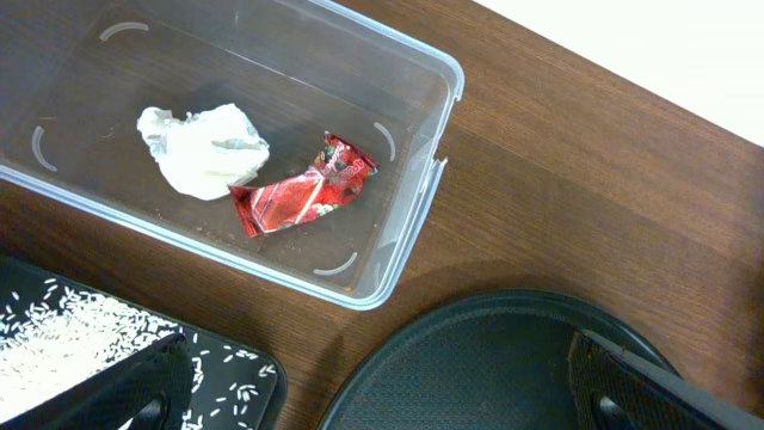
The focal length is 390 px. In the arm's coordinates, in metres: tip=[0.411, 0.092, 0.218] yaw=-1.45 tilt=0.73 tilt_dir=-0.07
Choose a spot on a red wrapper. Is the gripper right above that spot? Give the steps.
Red wrapper: pixel (303, 190)
Spot straight below the gripper: (333, 329)
Error right in the image: about -0.029 m
Error up in the image: about 0.101 m
Image right, in the arm's axes = (cos(yaw), sin(yaw)) = (cos(-1.45), sin(-1.45)) = (0.121, -0.993)
Image up, in the arm's axes = (-sin(yaw), cos(yaw)) = (0.993, 0.121)
Move = error right * image right + error up * image up = -0.029 * (0.121, -0.993) + 0.101 * (0.993, 0.121) = (0.097, 0.041) m
New position = tip + move = (0.411, 0.092) + (0.097, 0.041) = (0.508, 0.133) m
Length of the move = sqrt(0.097^2 + 0.041^2) = 0.105 m
Lined up (within 0.02 m)? 0.105 >= 0.02, so no
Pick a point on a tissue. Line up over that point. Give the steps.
Tissue: pixel (204, 146)
Spot straight below the gripper: (333, 329)
Error right in the image: about -0.105 m
Error up in the image: about 0.134 m
Image right, in the arm's axes = (cos(yaw), sin(yaw)) = (cos(-1.45), sin(-1.45)) = (0.121, -0.993)
Image up, in the arm's axes = (-sin(yaw), cos(yaw)) = (0.993, 0.121)
Move = error right * image right + error up * image up = -0.105 * (0.121, -0.993) + 0.134 * (0.993, 0.121) = (0.120, 0.120) m
New position = tip + move = (0.411, 0.092) + (0.120, 0.120) = (0.531, 0.212) m
Length of the move = sqrt(0.120^2 + 0.120^2) = 0.170 m
Lined up before the move (within 0.02 m)? 0.170 >= 0.02, so no
